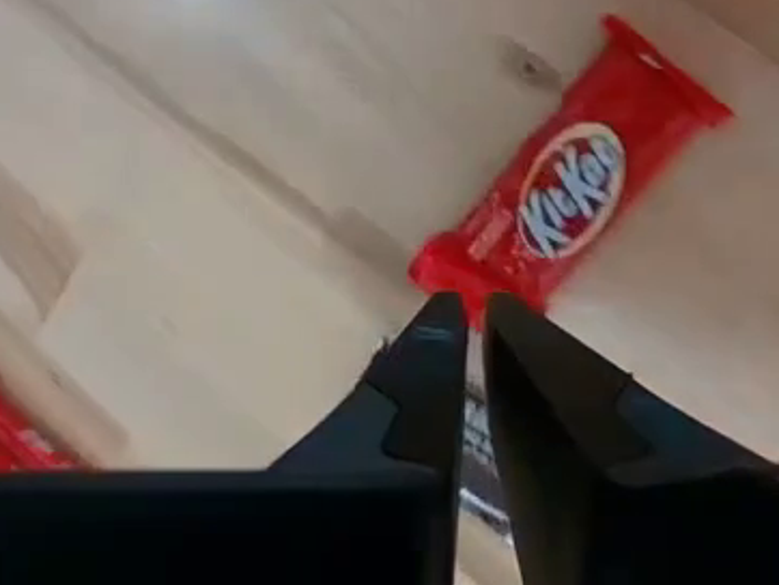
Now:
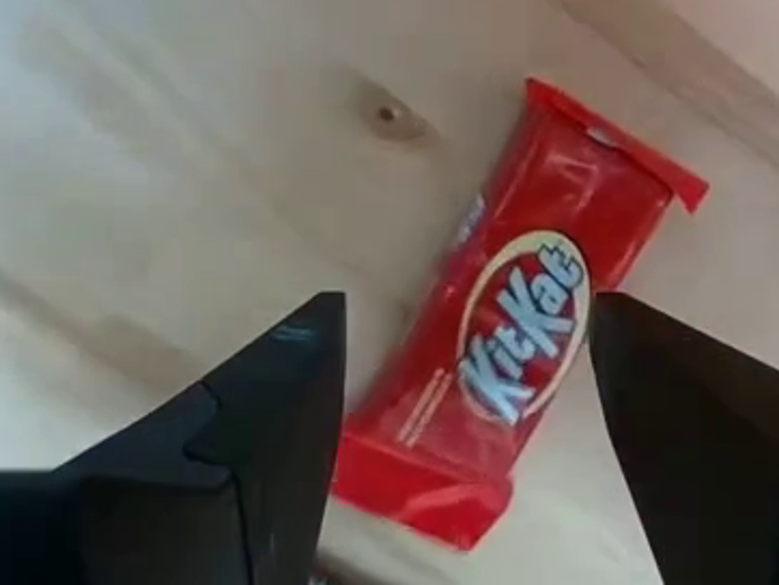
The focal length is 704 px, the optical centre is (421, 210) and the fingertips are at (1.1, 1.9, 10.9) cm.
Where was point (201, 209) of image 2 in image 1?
[398, 132]
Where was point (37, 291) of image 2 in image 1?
[301, 192]
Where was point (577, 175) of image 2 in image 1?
[627, 84]
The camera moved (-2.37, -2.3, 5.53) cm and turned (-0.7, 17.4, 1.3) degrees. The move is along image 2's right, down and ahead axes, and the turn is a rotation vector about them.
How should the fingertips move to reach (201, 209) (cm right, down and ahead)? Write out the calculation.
Match in image 1: (398, 132)
Lens distortion: small
Corrected for the turn = (398, 132) rotated by (0.7, -17.4, -1.3) degrees = (173, 121)
Shift in y = 121 - 209 = -88 px
Pixels from centre = 121 - 210 = -89 px
Depth = (focal length * move down - pixels from centre * move ahead) / shift = (704 * (-2.3) - (-89) * 5.53) / (-88) = (-1619.2 - (-492.17)) / (-88) = -1127.03 / (-88) = 12.8 cm
Right of the camera = (x - centre x) * depth / focal length = (201 - 421) * 12.8 / 704 = -4.0 cm
Down from the camera = (y - centre y) * depth / focal length = (209 - 210) * 12.8 / 704 = 0.0 cm
Offset = (right, down, depth) - fingertips = (-4.0, 0.0, 12.8) - (1.1, 1.9, 10.9) = (-5.1, -1.9, 1.9) cm
Between the fingers? no
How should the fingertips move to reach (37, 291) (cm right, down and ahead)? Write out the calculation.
Match in image 1: (301, 192)
Lens distortion: small
Corrected for the turn = (301, 192) rotated by (0.7, -17.4, -1.3) degrees = (61, 187)
Shift in y = 187 - 291 = -104 px
Pixels from centre = 187 - 210 = -23 px
Depth = (focal length * move down - pixels from centre * move ahead) / shift = (704 * (-2.3) - (-23) * 5.53) / (-104) = (-1619.2 - (-127.19)) / (-104) = -1492.01 / (-104) = 14.3 cm
Right of the camera = (x - centre x) * depth / focal length = (37 - 421) * 14.3 / 704 = -7.8 cm
Down from the camera = (y - centre y) * depth / focal length = (291 - 210) * 14.3 / 704 = 1.6 cm
Offset = (right, down, depth) - fingertips = (-7.8, 1.6, 14.3) - (1.1, 1.9, 10.9) = (-8.9, -0.3, 3.4) cm
Between the fingers? no
